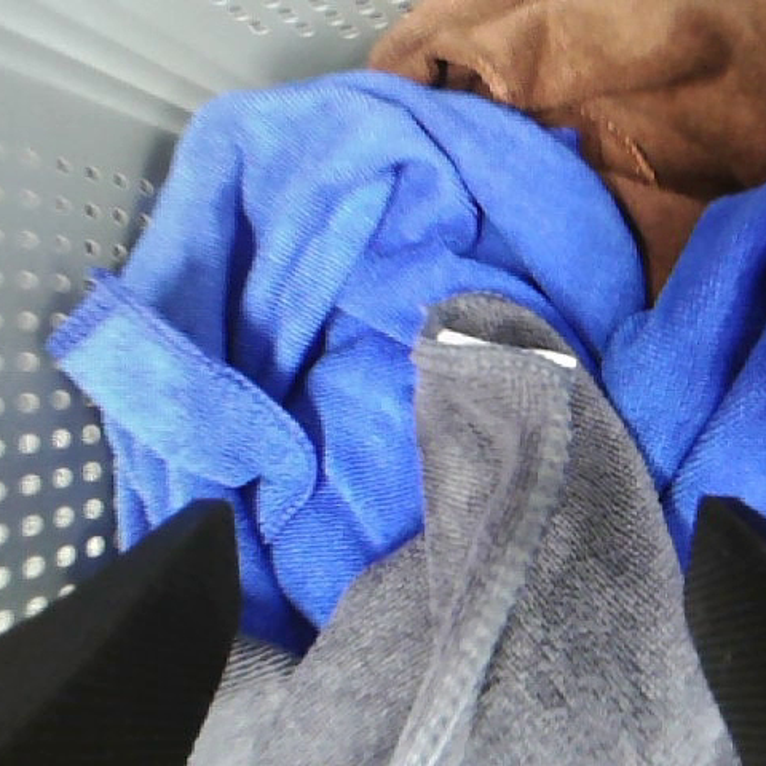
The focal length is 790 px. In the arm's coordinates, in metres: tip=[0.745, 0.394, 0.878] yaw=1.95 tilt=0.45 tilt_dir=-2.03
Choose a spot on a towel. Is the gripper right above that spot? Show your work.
Towel: at (513, 544)
Where the gripper would land: (485, 531)
Error right in the picture ~ 0.006 m
Error up in the picture ~ -0.002 m
Picture right, in the arm's axes = (cos(yaw), sin(yaw)) = (cos(1.95), sin(1.95)) = (-0.370, 0.929)
Picture up, in the arm's axes = (-sin(yaw), cos(yaw)) = (-0.929, -0.370)
Move = error right * picture right + error up * picture up = 0.006 * (-0.370, 0.929) + (-0.002) * (-0.929, -0.370) = (0.000, 0.006) m
New position = tip + move = (0.745, 0.394) + (0.000, 0.006) = (0.745, 0.400) m
Distance to move = sqrt(0.000**2 + 0.006**2) = 0.006 m
Lined up (within 0.02 m)? 0.006 < 0.02, so yes
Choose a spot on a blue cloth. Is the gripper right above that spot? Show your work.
Blue cloth: at (323, 241)
Where the gripper would land: (485, 531)
Error right in the picture ~ -0.061 m
Error up in the picture ~ 0.055 m
Picture right, in the arm's axes = (cos(yaw), sin(yaw)) = (cos(1.95), sin(1.95)) = (-0.370, 0.929)
Picture up, in the arm's axes = (-sin(yaw), cos(yaw)) = (-0.929, -0.370)
Move = error right * picture right + error up * picture up = -0.061 * (-0.370, 0.929) + 0.055 * (-0.929, -0.370) = (-0.029, -0.077) m
New position = tip + move = (0.745, 0.394) + (-0.029, -0.077) = (0.716, 0.317) m
Distance to move = sqrt((-0.029)**2 + (-0.077)**2) = 0.082 m
Lined up (within 0.02 m)? 0.082 >= 0.02, so no
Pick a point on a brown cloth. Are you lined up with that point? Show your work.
Brown cloth: at (656, 82)
Where the gripper would land: (485, 531)
Error right in the picture ~ 0.020 m
Error up in the picture ~ 0.102 m
Picture right, in the arm's axes = (cos(yaw), sin(yaw)) = (cos(1.95), sin(1.95)) = (-0.370, 0.929)
Picture up, in the arm's axes = (-sin(yaw), cos(yaw)) = (-0.929, -0.370)
Move = error right * picture right + error up * picture up = 0.020 * (-0.370, 0.929) + 0.102 * (-0.929, -0.370) = (-0.102, -0.019) m
New position = tip + move = (0.745, 0.394) + (-0.102, -0.019) = (0.643, 0.375) m
Distance to move = sqrt((-0.102)**2 + (-0.019)**2) = 0.104 m
Lined up (within 0.02 m)? 0.104 >= 0.02, so no
